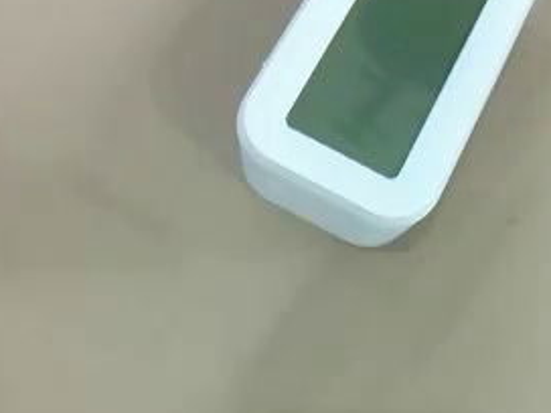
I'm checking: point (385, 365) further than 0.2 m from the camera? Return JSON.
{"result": true}
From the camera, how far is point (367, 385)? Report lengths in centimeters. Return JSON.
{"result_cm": 26.0}
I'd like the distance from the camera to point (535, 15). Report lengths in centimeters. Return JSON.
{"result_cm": 30.5}
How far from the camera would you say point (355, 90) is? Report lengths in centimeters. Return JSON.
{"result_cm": 24.0}
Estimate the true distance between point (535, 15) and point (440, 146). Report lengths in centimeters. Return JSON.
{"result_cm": 11.2}
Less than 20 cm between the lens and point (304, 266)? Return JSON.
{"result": false}
